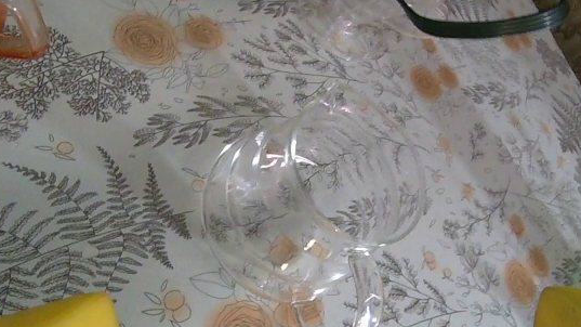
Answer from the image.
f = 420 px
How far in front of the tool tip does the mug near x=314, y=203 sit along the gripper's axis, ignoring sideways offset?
0.180 metres
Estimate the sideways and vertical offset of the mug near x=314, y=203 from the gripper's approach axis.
left by 0.005 metres, down by 0.086 metres
